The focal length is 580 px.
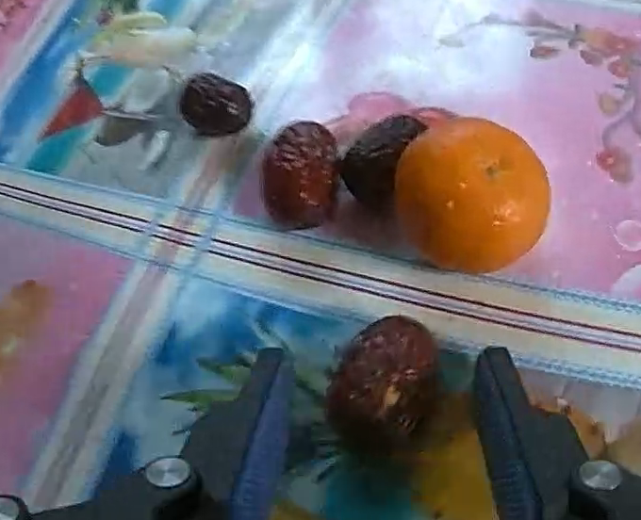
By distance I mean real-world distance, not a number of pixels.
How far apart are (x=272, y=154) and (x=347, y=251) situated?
3.3 cm

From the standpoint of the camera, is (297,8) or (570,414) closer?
(570,414)

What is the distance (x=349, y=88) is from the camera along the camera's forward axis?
0.606 feet

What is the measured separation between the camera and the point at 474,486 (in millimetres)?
114

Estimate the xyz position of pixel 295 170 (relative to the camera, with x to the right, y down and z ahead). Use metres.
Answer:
(-0.007, -0.023, 0.148)

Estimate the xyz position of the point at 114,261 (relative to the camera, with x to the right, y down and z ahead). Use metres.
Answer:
(-0.062, 0.001, 0.167)

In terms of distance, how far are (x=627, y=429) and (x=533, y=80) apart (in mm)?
113

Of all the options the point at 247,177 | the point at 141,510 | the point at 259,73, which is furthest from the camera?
the point at 259,73

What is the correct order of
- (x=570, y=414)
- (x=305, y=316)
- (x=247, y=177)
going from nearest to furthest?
(x=570, y=414) < (x=305, y=316) < (x=247, y=177)

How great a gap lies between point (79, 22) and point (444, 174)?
0.701 ft

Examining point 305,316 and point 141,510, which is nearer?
point 141,510

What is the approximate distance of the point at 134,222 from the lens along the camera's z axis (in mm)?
173

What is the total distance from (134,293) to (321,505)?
3.12 inches

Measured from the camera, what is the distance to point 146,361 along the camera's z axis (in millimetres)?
147

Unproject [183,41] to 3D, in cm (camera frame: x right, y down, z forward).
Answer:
(-5.7, -8.7, 22.0)

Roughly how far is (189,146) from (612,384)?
144 millimetres

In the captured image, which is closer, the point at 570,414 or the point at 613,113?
the point at 570,414

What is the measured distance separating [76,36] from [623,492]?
0.893ft

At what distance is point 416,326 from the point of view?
0.12 m

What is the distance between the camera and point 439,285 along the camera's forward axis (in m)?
0.14

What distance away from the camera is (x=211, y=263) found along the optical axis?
0.521 feet

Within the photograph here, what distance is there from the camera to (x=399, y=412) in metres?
0.11

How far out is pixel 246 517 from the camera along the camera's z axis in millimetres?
78
